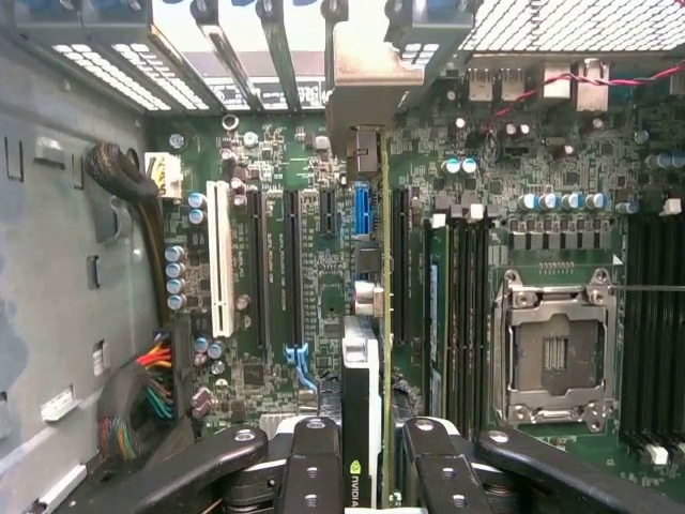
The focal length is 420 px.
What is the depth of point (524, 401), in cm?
25.3
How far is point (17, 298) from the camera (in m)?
0.14
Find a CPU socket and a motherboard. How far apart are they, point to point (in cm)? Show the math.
CPU socket: pixel (552, 332), depth ≈ 25.3 cm
Motherboard: pixel (531, 211), depth ≈ 24.8 cm
Offset in the image plane ≈ 7.4 cm
Depth offset = 25.3 − 24.8 = 0.5 cm
Distance = √(offset in the image plane² + depth offset²) = √(7.4² + 0.5²) = 7.4 cm
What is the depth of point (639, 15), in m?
0.17
